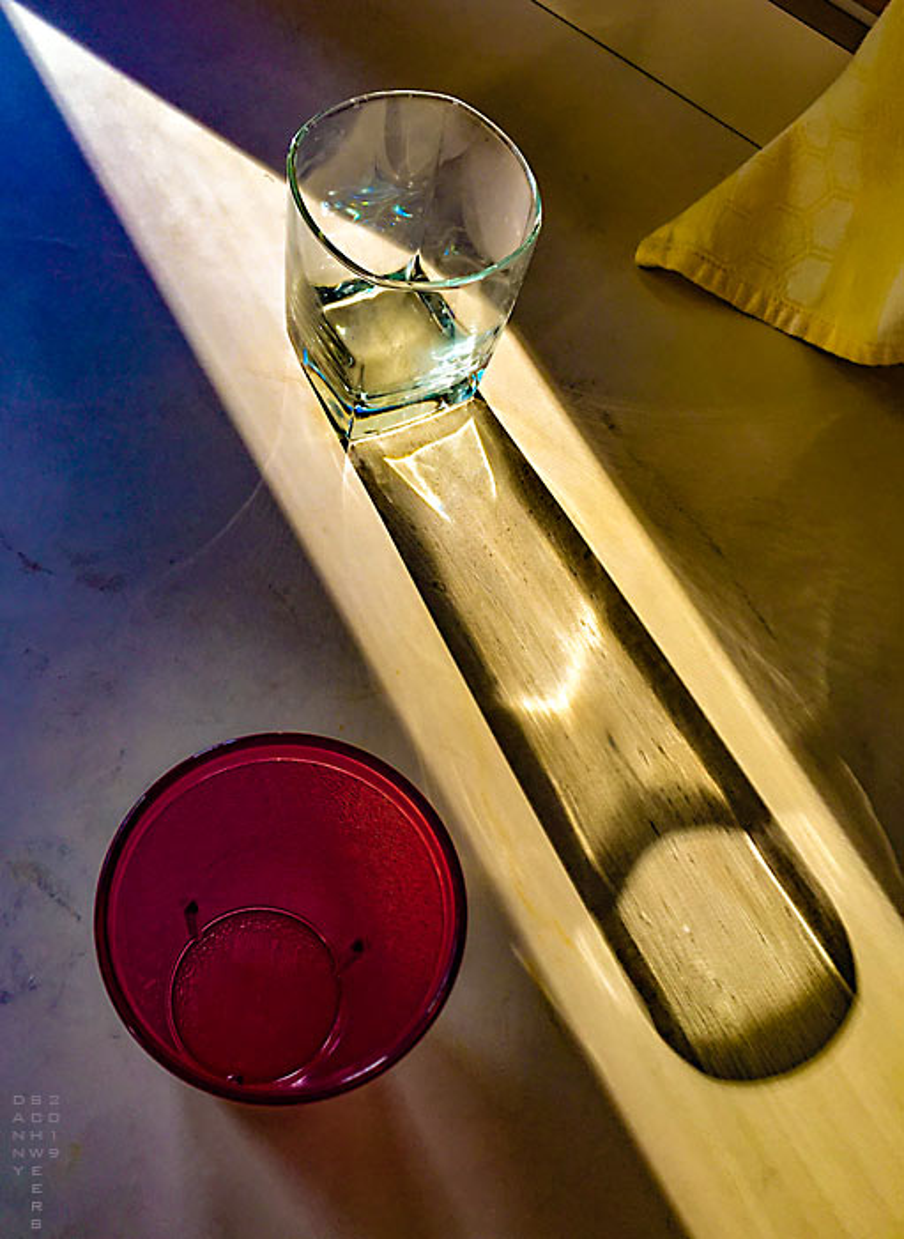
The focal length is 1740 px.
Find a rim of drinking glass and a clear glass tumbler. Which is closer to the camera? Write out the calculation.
Rim of drinking glass: at (200, 1071), depth ≈ 40.5 cm
Clear glass tumbler: at (404, 253), depth ≈ 59.4 cm
Compare the depths: 40.5 < 59.4
Closer: rim of drinking glass
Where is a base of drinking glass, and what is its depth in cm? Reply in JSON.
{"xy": [383, 413], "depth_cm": 57.5}
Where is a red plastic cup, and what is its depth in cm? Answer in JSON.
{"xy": [278, 919], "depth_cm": 48.8}
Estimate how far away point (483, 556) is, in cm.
56.2
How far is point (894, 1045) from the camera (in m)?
0.503
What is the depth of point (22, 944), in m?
0.478
